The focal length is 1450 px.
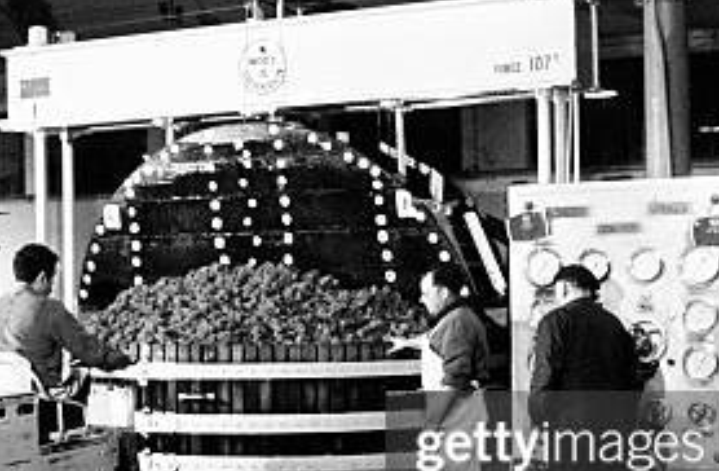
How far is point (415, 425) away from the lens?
8.89 meters

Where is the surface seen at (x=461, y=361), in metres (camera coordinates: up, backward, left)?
(-0.74, -8.56, -0.60)

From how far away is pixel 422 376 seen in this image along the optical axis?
884 centimetres

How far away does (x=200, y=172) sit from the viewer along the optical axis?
1013cm

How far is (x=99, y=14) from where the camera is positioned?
67.7ft

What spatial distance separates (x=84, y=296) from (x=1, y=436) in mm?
3686

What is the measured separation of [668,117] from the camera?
996 centimetres

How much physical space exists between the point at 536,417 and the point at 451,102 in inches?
92.3

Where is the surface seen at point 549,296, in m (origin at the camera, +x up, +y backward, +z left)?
(-0.38, -9.03, -1.17)

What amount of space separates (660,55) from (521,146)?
487 inches

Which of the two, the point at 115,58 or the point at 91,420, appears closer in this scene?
the point at 91,420

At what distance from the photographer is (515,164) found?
22.3 metres

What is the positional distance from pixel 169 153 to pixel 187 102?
448 mm

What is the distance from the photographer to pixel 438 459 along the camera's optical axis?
29.2 feet

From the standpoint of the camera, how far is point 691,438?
8.67m

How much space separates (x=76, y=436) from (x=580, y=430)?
276 centimetres

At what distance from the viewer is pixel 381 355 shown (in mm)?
8860

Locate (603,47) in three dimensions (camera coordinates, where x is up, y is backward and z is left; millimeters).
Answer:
(2832, -22430, -3684)

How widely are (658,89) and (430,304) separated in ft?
7.65
